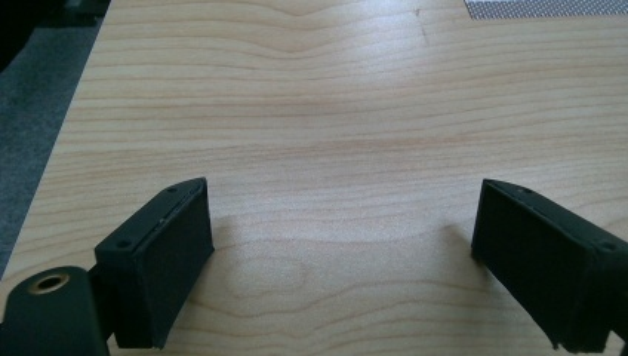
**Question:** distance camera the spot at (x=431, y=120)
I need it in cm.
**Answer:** About 12.4cm from the camera.

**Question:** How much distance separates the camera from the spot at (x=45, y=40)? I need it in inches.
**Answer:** Depth: 40.7in.

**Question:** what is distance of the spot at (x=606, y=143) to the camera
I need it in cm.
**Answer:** Estimated at 12.0cm.

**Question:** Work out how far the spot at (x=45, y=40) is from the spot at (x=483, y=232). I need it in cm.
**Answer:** Straight line: 139.4cm.

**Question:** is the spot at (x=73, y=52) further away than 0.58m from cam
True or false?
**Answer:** True

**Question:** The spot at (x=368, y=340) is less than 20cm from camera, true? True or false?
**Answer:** True

